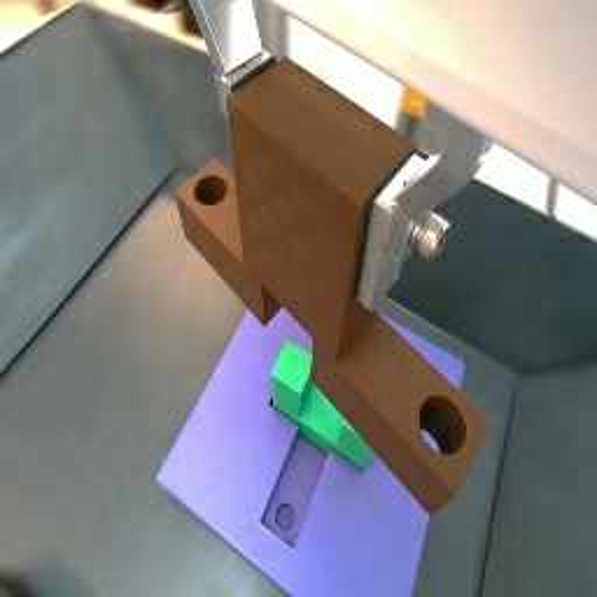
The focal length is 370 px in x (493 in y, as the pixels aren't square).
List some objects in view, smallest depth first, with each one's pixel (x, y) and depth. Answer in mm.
1. purple square board: [362, 532], 318 mm
2. green block: [290, 376], 321 mm
3. green block: [350, 446], 321 mm
4. green block: [320, 423], 348 mm

